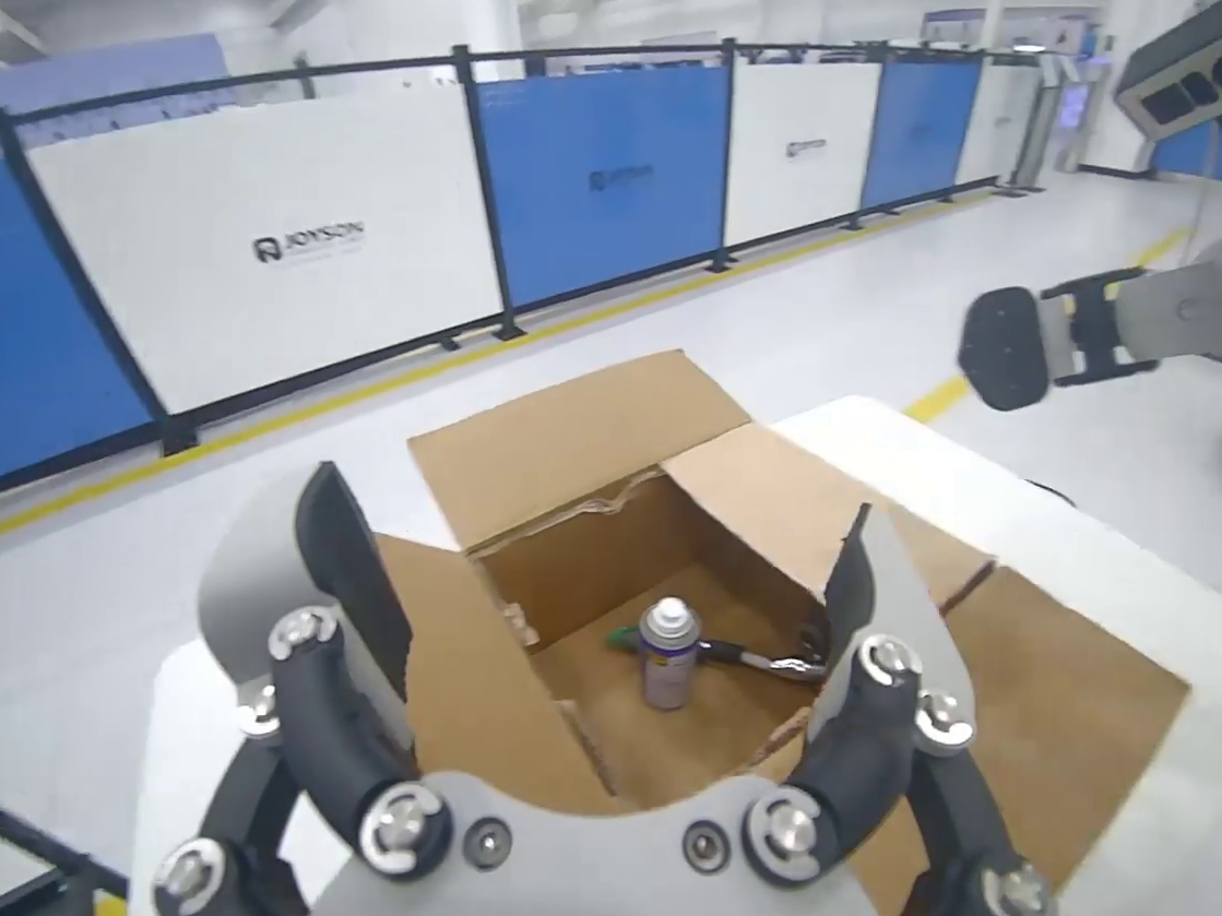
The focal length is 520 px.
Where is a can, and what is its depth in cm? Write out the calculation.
Pixel: (671, 625)
Opposite edges: (640, 652), (697, 652)
Apparent size = 697 - 640 = 57 px
Real size ≈ 4.3 cm
Depth = focal length · real size / apparent size = 520 · 4.3 / 57 = 39.2 cm
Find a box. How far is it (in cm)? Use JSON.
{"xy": [627, 485], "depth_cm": 45.3}
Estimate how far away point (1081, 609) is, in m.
0.492
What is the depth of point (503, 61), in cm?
206.7
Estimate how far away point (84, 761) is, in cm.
105.0
